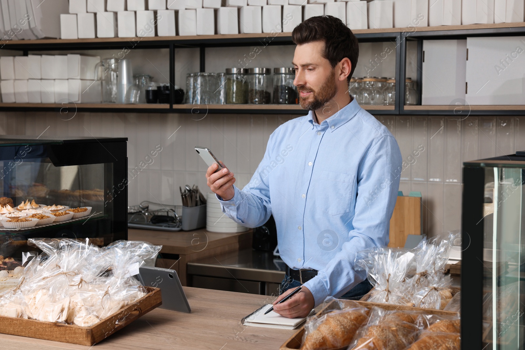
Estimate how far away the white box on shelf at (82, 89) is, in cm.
328.3
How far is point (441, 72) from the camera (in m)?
2.52
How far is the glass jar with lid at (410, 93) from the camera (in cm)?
262.1
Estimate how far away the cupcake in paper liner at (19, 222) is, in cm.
154.8
